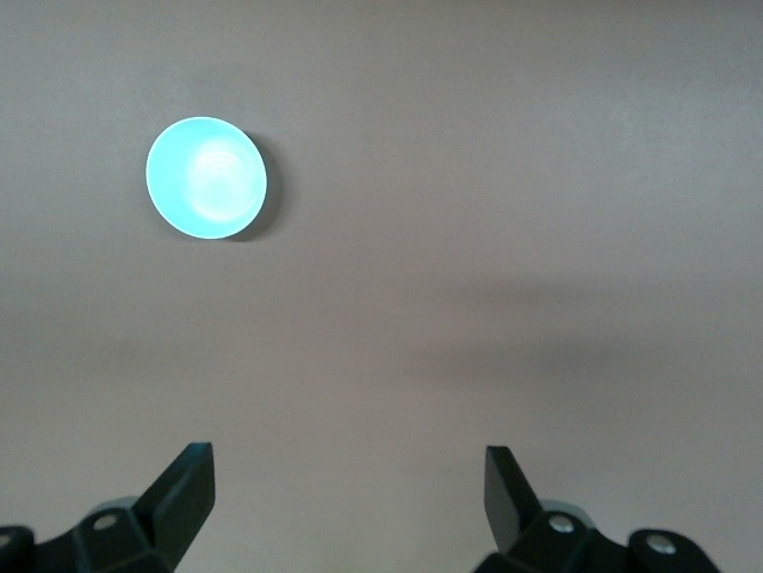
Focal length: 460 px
Advance the TCP 29 inches along its approach direction: would it remain short of the sky-blue bowl at x=205, y=167? Write 1 for yes and 0 for no.
0
In the photo, does the sky-blue bowl at x=205, y=167 appear to the left of the hand? Write 1 for yes and 0 for no.
1
Does the hand have to go higher or lower in its camera image to point at the sky-blue bowl at x=205, y=167? Tell me briefly.
Should be up.
